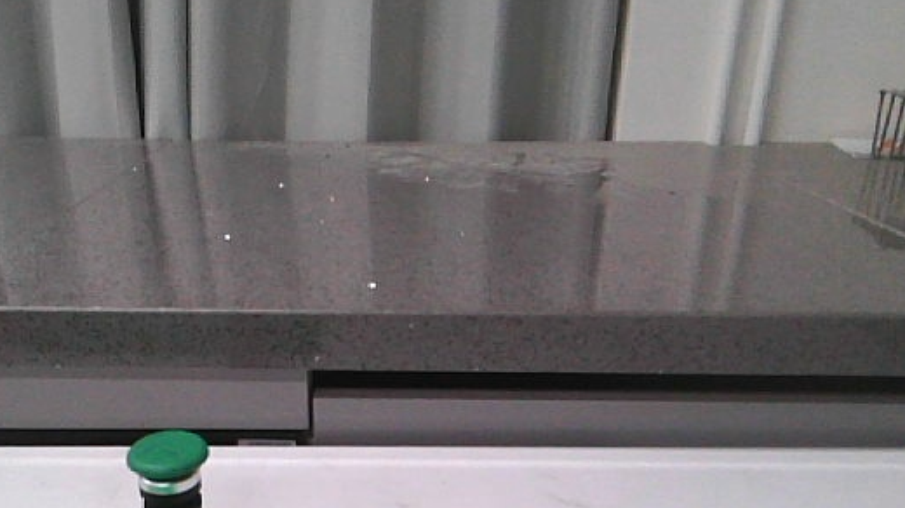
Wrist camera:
will need to grip the green button located at <167, 456>, how wide is it
Report lengths in inches. Answer in JSON.
Answer: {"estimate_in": 1.5}
what depth is the green button located at <167, 456> at
Report lengths in inches. Answer in JSON.
Answer: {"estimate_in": 15.9}
